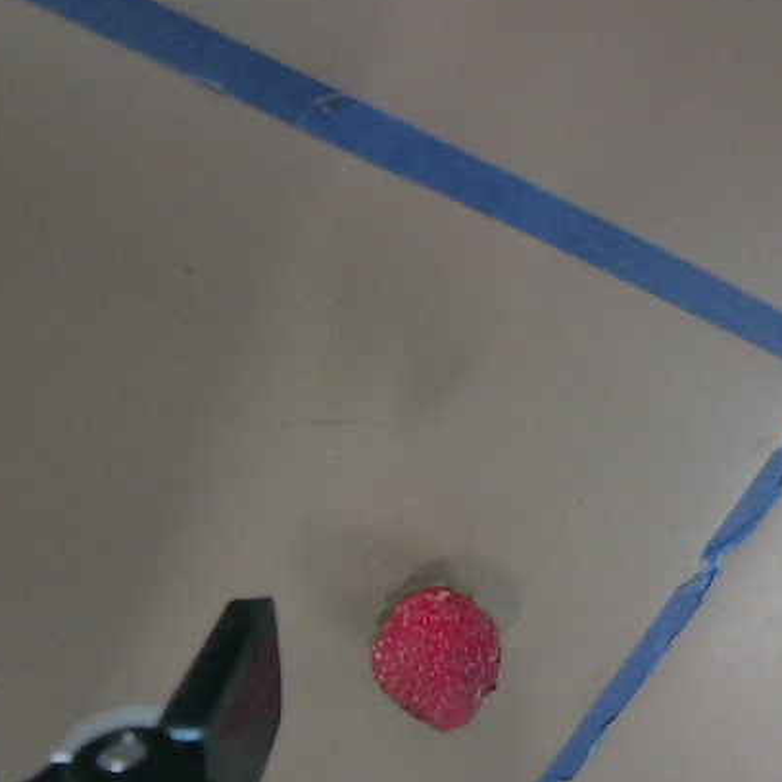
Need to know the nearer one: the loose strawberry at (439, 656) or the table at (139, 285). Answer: the table
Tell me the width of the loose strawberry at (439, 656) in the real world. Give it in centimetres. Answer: 3.2cm
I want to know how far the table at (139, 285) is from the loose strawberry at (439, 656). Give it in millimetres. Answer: 105mm
